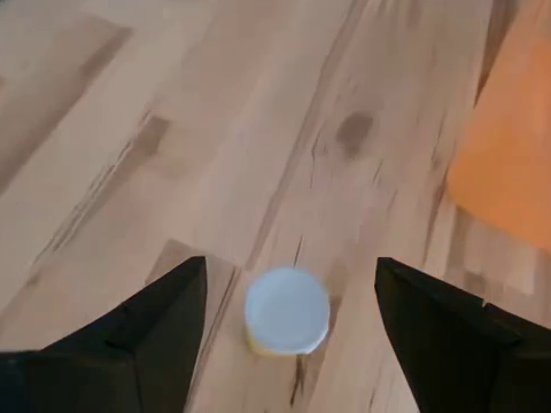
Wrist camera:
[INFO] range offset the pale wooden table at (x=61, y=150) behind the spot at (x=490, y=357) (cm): 13.4
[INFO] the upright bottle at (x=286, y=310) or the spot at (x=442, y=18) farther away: spot at (x=442, y=18)
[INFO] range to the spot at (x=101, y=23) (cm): 24.3
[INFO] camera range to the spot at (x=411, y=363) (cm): 8.7
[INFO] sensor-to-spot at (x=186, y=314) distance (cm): 8.3
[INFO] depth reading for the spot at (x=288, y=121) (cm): 22.1
